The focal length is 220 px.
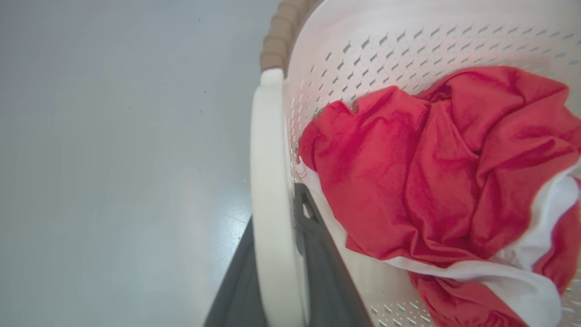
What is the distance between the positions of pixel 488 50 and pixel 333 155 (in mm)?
164

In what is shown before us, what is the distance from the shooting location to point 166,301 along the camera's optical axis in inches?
13.31

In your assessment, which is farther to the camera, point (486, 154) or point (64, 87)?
point (64, 87)

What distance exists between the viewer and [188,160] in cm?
36.2

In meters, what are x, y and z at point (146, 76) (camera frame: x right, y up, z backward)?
(-0.234, 0.158, -0.359)

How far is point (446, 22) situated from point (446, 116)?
75 millimetres

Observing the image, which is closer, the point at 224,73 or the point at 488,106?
the point at 488,106

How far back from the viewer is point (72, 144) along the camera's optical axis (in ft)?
1.111

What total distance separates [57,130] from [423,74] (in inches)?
20.17

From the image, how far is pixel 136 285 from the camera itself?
33.4 cm

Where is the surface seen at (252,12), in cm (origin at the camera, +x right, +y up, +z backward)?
(-6.3, 27.4, -37.4)

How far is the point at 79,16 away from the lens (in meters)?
0.347

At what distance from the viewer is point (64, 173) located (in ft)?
1.096

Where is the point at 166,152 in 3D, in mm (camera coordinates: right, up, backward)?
(-199, 33, -358)

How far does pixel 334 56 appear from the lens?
0.527ft

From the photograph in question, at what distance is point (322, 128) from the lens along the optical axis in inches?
7.59

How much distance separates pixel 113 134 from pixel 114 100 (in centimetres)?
5.7

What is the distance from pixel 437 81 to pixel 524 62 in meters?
0.073

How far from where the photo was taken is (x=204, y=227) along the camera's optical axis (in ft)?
1.166

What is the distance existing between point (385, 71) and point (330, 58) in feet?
0.212

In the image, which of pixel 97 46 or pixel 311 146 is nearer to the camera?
pixel 311 146
